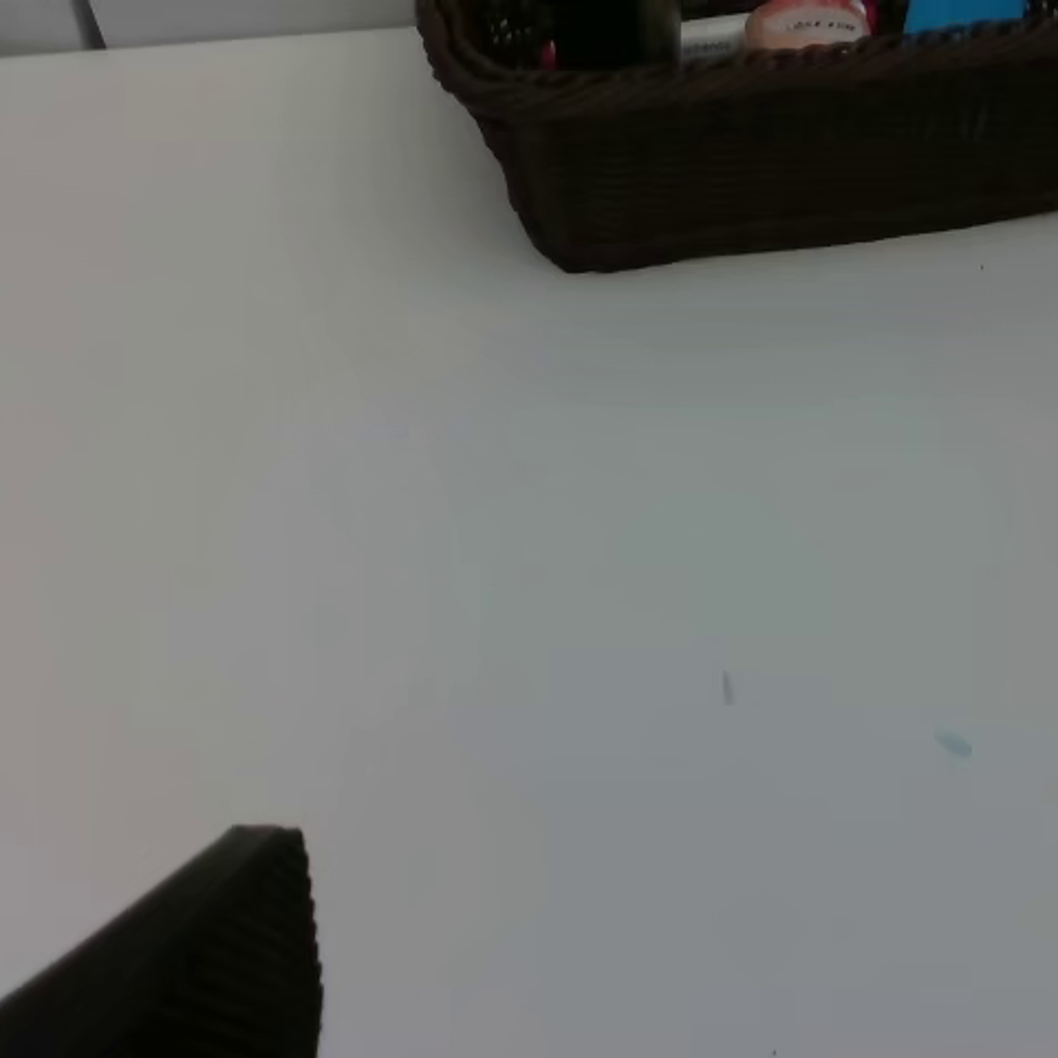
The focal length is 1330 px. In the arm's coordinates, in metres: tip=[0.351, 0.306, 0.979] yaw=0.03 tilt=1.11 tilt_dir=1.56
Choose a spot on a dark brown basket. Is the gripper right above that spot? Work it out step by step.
Dark brown basket: pixel (823, 155)
Going straight down, the gripper lands: below the image
Error right in the image: about 0.056 m
Error up in the image: about 0.361 m
Image right, in the arm's axes = (cos(yaw), sin(yaw)) = (cos(0.03), sin(0.03)) = (1.000, 0.030)
Image up, in the arm's axes = (-sin(yaw), cos(yaw)) = (-0.030, 1.000)
Move = error right * image right + error up * image up = 0.056 * (1.000, 0.030) + 0.361 * (-0.030, 1.000) = (0.045, 0.363) m
Goal = tip + move = (0.351, 0.306) + (0.045, 0.363) = (0.396, 0.669) m
Length of the move = sqrt(0.045^2 + 0.363^2) = 0.366 m
Lined up (within 0.02 m)? 0.366 >= 0.02, so no
